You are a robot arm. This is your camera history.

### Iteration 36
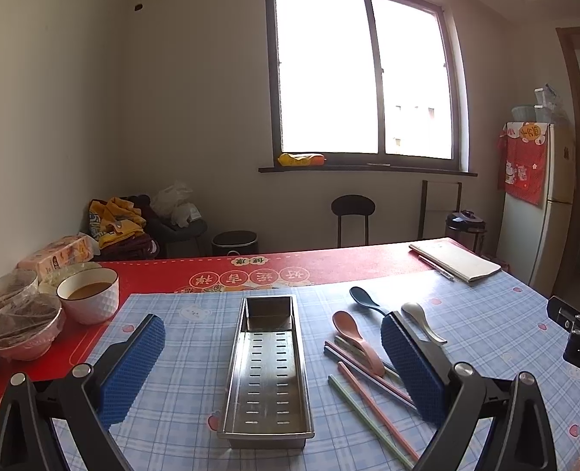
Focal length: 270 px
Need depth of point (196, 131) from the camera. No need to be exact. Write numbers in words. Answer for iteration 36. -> One thousand two hundred seventy-three millimetres
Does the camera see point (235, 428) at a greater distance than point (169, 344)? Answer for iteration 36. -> Nope

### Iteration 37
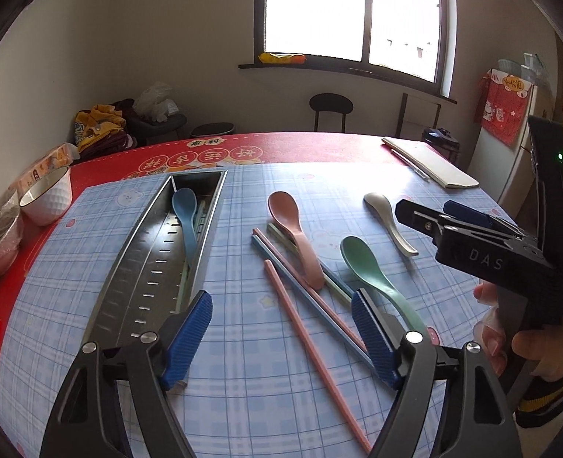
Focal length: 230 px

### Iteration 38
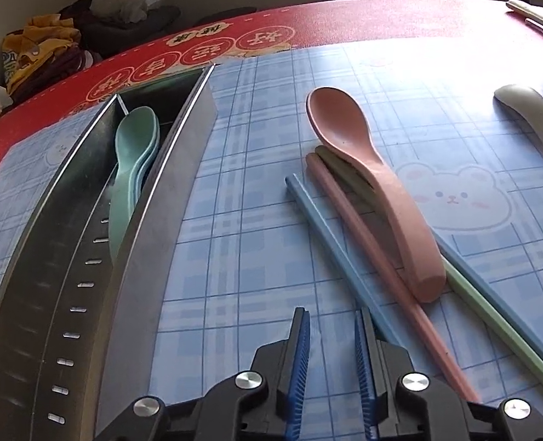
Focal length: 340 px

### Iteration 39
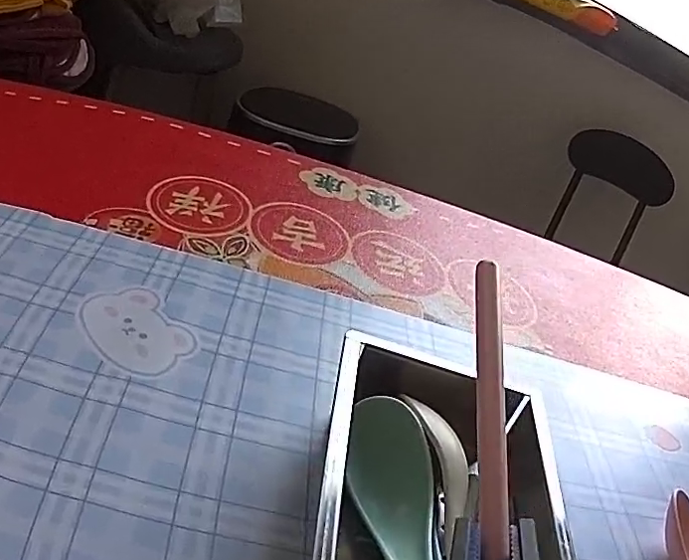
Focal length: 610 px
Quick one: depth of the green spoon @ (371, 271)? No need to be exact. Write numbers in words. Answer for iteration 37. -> Two hundred twenty-one millimetres
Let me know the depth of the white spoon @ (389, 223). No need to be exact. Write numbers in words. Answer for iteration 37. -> Two hundred eighty-six millimetres
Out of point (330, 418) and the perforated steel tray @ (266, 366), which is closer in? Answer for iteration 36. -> Point (330, 418)
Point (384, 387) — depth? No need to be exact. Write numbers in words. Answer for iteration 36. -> Two hundred ninety-three millimetres
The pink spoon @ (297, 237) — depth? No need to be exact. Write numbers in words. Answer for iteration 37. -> Two hundred forty-four millimetres
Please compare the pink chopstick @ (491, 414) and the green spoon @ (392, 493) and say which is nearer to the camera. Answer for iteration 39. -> The pink chopstick
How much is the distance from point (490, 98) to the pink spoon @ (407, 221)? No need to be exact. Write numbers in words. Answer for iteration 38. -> One hundred sixty-one millimetres
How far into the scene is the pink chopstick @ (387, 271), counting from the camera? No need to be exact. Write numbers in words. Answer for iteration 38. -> One hundred thirty-two millimetres
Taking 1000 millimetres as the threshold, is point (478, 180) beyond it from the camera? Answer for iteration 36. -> Yep
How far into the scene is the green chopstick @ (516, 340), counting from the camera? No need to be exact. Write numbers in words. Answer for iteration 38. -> Ninety-eight millimetres
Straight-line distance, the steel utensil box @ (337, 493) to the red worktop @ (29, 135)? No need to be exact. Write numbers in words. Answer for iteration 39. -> Three hundred eighty-six millimetres
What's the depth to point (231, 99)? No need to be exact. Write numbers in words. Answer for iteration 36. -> One thousand two hundred sixty-one millimetres
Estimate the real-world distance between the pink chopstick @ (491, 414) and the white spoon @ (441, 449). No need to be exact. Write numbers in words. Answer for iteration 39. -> One hundred twenty millimetres
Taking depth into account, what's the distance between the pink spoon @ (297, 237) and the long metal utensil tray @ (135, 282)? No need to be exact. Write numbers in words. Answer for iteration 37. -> One hundred eighty-nine millimetres
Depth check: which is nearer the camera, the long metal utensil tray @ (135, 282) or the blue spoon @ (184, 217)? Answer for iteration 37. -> The long metal utensil tray
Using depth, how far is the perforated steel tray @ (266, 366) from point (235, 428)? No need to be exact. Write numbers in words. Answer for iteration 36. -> One hundred fifteen millimetres
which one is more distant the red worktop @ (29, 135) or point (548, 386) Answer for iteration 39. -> The red worktop @ (29, 135)
